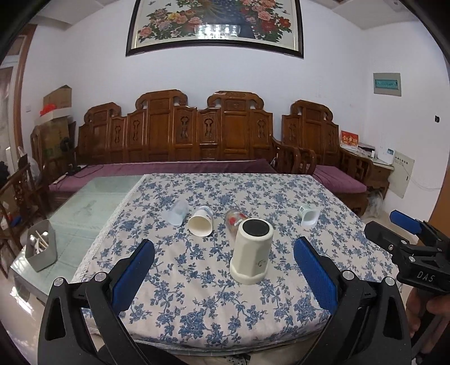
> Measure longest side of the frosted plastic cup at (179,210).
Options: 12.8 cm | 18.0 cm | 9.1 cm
9.1 cm
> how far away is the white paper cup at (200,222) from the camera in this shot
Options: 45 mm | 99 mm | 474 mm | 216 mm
474 mm
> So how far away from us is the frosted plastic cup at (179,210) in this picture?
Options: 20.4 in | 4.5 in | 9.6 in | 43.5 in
20.4 in
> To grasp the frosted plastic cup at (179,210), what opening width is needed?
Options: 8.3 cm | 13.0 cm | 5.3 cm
5.3 cm
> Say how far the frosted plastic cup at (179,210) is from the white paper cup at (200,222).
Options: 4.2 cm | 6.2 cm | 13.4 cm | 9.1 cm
9.1 cm
